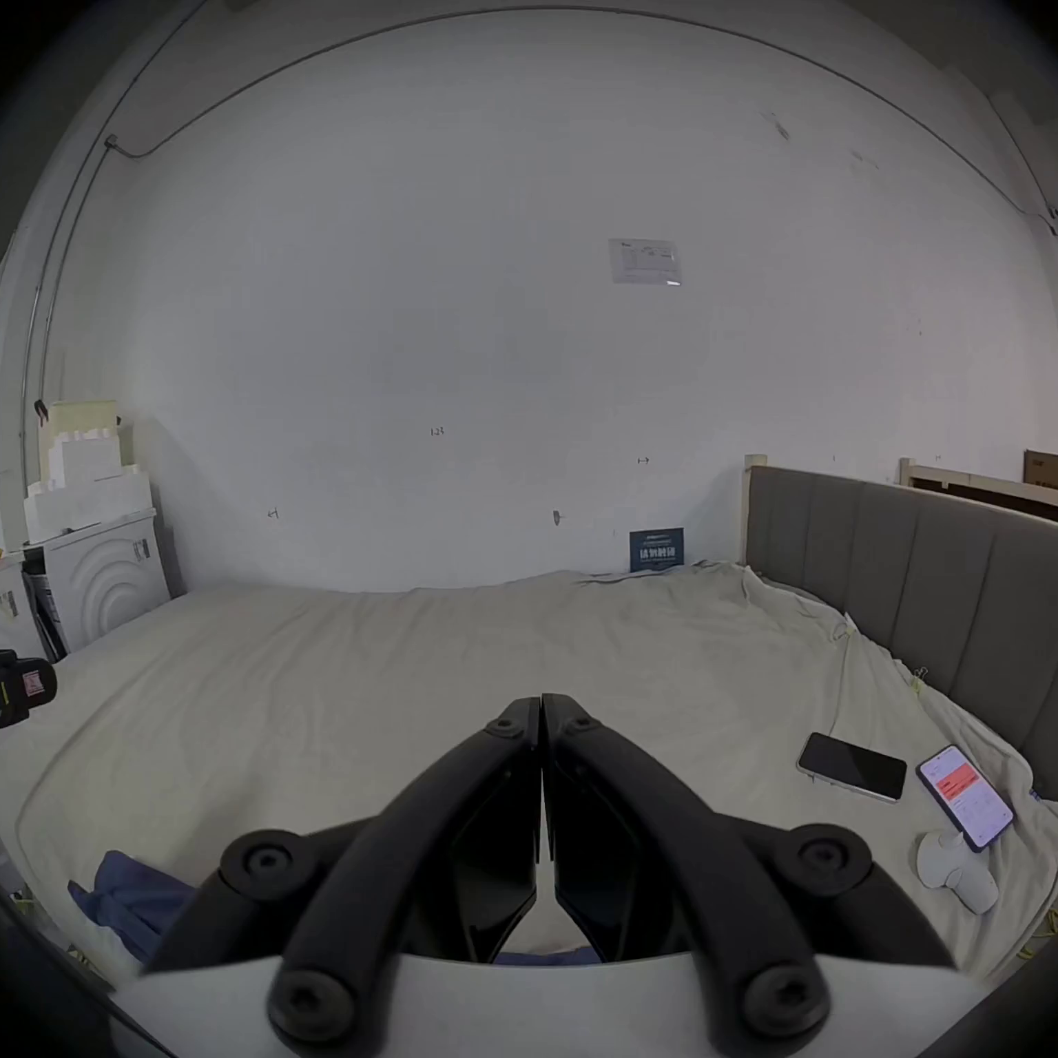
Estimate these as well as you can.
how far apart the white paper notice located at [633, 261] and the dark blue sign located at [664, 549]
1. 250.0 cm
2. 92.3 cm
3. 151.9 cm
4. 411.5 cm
2

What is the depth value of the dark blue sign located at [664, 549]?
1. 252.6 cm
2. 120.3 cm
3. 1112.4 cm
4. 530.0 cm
2

